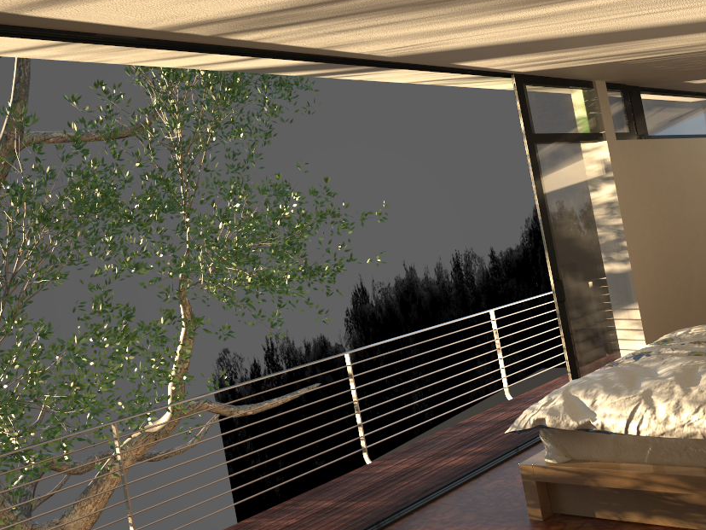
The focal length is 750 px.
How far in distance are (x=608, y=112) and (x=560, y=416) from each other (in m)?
3.41

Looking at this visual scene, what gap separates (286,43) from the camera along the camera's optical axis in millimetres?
3664

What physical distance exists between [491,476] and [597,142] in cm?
290

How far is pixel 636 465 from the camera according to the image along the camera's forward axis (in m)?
3.20

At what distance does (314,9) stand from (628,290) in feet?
12.9

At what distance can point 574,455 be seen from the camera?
11.3 ft

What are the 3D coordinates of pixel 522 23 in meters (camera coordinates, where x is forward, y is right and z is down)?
(3.42, 0.79, -1.13)

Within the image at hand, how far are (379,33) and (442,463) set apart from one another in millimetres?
2725

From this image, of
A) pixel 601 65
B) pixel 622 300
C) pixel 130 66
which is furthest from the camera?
pixel 130 66

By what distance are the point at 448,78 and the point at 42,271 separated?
4033 mm

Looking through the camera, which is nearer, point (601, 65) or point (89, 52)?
point (89, 52)

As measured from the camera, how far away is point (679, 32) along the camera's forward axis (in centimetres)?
386

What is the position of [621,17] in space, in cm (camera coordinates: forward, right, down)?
(338, 125, -116)

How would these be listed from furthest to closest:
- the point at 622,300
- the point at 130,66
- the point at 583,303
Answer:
the point at 130,66, the point at 622,300, the point at 583,303

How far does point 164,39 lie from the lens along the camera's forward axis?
11.2 ft

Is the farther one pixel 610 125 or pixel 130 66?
pixel 130 66

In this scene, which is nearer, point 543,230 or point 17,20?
point 17,20

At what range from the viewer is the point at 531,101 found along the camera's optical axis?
530 cm

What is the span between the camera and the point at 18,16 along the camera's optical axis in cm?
288

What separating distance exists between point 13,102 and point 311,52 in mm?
8400

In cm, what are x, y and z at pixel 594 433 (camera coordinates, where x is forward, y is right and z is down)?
(335, 109, 76)

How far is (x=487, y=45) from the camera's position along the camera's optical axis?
398 centimetres

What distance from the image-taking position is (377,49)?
156 inches
